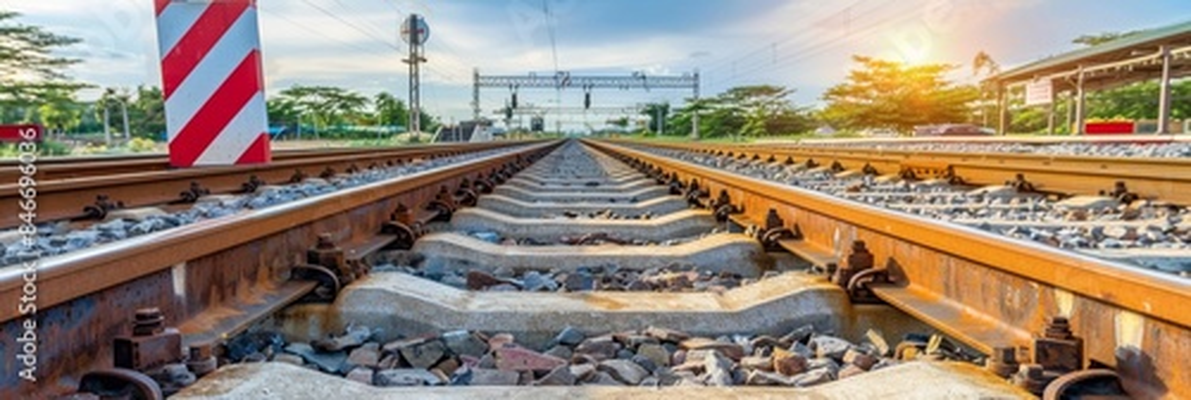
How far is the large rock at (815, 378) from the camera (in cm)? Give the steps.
Edge pixels: (794, 381), (832, 373)
Real span ≈ 9.7 cm
Span in pixels = sqrt((832 - 794)^2 + (381 - 373)^2) = 39 px
Focal length ≈ 970 px
Distance from the camera = focal length * real span / span in pixels = 970 * 9.7 / 39 = 241.3 cm
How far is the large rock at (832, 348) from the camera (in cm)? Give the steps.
Edge pixels: (810, 343), (854, 346)
Real span ≈ 12.2 cm
Span in pixels = sqrt((854 - 810)^2 + (346 - 343)^2) = 44 px
Distance from the camera = focal length * real span / span in pixels = 970 * 12.2 / 44 = 269.0 cm
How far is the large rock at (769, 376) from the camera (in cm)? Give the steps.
Edge pixels: (746, 377), (791, 378)
Real span ≈ 11.2 cm
Span in pixels = sqrt((791 - 746)^2 + (378 - 377)^2) = 45 px
Distance from the camera = focal length * real span / span in pixels = 970 * 11.2 / 45 = 241.4 cm
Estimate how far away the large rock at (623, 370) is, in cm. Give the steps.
Edge pixels: (601, 361), (642, 380)
Real span ≈ 11.7 cm
Span in pixels = sqrt((642 - 601)^2 + (380 - 361)^2) = 45 px
Distance from the camera = focal length * real span / span in pixels = 970 * 11.7 / 45 = 252.2 cm
